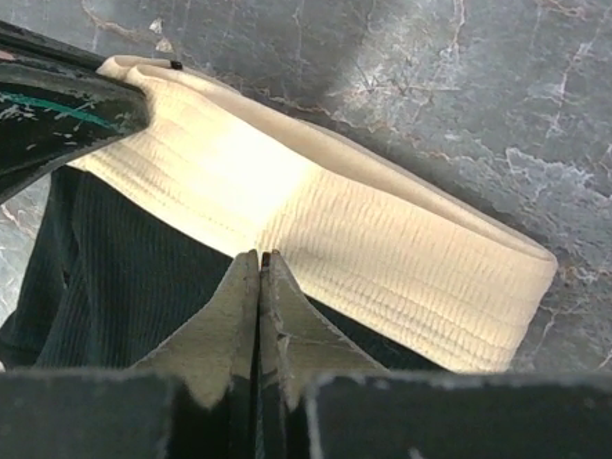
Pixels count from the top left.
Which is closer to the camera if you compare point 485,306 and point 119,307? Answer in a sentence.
Point 485,306 is the nearer one.
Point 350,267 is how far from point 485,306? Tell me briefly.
Looks like 0.034 m.
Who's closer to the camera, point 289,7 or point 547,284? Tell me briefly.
Should be point 547,284.
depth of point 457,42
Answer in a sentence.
It's roughly 0.154 m from the lens.
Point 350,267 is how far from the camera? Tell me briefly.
Close to 0.154 m.
